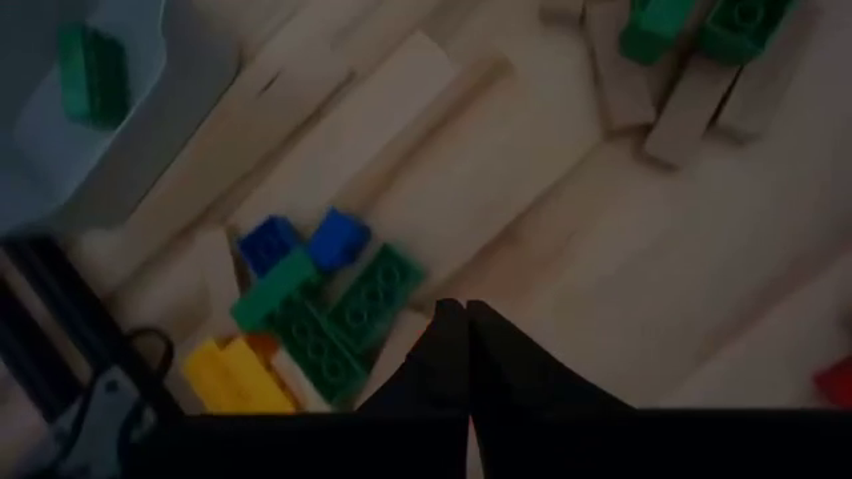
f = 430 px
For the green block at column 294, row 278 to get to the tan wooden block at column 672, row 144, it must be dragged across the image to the right.
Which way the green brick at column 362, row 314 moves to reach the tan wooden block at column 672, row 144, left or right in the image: right.
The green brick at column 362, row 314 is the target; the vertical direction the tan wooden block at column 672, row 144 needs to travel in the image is down.
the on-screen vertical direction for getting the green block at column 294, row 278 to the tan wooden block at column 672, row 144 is up
